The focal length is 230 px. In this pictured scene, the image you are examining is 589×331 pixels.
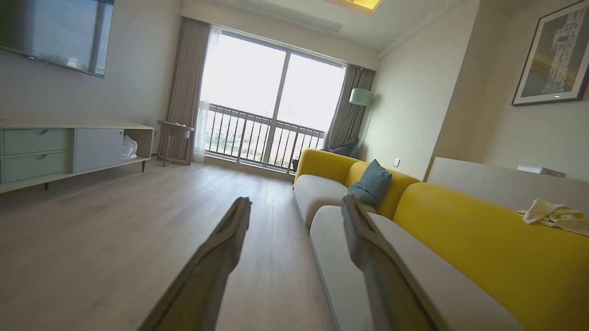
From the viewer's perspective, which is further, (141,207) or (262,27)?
(262,27)

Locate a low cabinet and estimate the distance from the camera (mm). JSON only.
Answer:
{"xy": [69, 147], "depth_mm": 1373}

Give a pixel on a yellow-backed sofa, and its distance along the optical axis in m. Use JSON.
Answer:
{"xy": [460, 221], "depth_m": 1.007}

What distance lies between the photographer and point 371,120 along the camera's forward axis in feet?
10.23

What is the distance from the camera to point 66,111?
1608 millimetres

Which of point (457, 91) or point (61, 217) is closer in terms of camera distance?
point (61, 217)

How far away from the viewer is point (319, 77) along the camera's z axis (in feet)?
11.13

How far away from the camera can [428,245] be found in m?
1.13

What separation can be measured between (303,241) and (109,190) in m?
1.53

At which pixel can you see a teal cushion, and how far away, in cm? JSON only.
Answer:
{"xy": [372, 183], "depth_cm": 167.7}

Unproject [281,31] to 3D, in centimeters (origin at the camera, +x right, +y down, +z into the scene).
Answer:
(-15.7, -177.9, 298.7)

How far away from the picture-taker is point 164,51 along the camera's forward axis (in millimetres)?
2655

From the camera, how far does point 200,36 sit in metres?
2.93

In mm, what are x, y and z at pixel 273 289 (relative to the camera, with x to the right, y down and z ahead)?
(-97, 597, 1090)

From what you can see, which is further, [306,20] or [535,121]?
[306,20]

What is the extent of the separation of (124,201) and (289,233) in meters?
1.21

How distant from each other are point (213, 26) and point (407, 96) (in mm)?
2551

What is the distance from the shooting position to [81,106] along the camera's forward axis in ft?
5.65

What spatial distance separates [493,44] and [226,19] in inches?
112.36

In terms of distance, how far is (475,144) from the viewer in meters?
1.68
